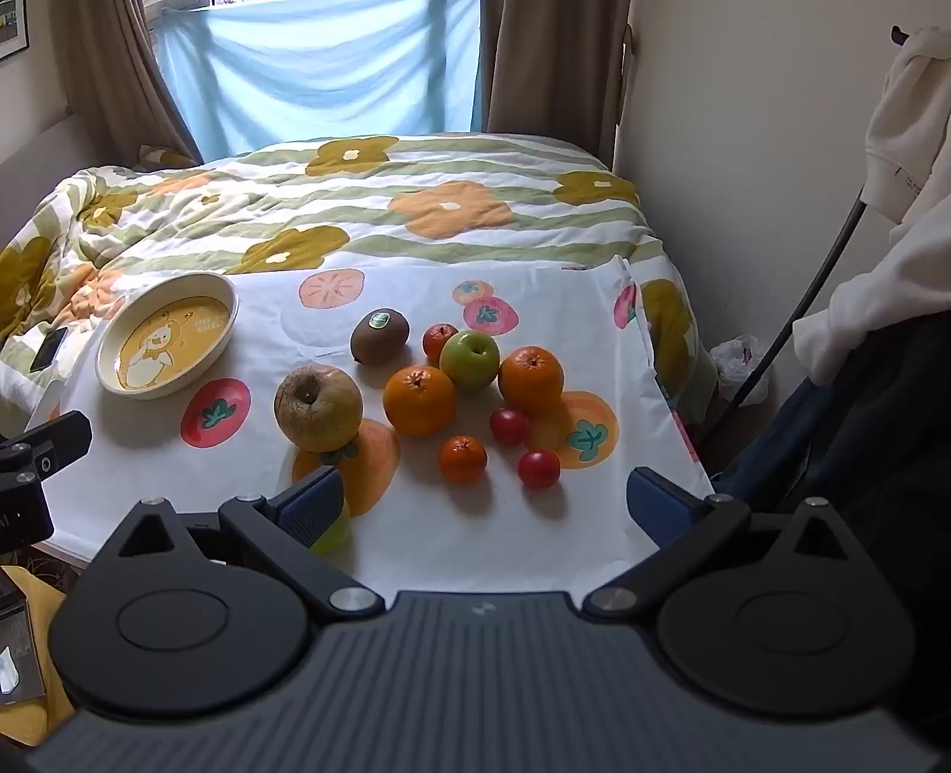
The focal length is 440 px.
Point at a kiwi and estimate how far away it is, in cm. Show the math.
Location: (381, 333)
Edge pixels: (355, 360), (401, 314)
Size in the image = sqrt((401 - 355)^2 + (360 - 314)^2) = 65 px
Physical size: about 6.2 cm
Distance = focal length * physical size / size in the image = 440 * 6.2 / 65 = 42.0 cm
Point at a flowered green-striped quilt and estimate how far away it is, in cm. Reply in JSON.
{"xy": [447, 197], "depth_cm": 101.3}
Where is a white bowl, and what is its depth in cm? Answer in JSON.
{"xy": [196, 336], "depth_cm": 42.7}
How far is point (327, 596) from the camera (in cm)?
5.7
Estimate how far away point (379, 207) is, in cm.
97.3
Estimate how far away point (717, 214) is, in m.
0.912
